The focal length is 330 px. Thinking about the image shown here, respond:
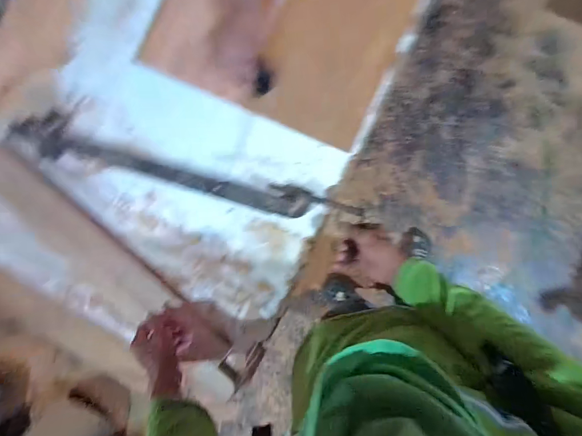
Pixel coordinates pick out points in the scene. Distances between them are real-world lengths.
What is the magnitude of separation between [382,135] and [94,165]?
1.101 m

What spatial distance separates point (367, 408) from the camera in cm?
25.6

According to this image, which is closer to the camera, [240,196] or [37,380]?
[240,196]

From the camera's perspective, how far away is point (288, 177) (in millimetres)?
666

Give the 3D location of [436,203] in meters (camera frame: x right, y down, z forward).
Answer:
(0.639, -0.063, 1.397)

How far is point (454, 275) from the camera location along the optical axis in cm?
139.4

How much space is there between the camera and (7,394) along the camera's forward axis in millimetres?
1599

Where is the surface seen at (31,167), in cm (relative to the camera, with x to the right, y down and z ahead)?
(-56.1, -11.0, 74.5)

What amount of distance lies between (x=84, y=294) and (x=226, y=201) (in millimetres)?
381

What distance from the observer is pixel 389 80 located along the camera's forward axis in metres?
0.625

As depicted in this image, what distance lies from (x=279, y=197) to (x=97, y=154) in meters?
0.403

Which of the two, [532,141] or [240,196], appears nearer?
[240,196]

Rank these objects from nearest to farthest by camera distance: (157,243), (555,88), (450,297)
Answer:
(450,297) < (157,243) < (555,88)

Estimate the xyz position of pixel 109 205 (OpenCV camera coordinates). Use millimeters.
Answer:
(-389, -26, 731)

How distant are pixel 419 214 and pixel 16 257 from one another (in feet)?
4.702

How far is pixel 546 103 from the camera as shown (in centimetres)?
133.7

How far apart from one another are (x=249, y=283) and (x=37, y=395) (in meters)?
1.731

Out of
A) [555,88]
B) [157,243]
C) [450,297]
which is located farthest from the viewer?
[555,88]

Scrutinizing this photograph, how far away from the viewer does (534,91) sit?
1349 mm

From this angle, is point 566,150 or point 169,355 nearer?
point 169,355

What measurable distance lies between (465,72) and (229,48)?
1225 mm

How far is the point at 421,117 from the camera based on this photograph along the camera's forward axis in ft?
4.597

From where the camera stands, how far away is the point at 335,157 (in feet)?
2.113
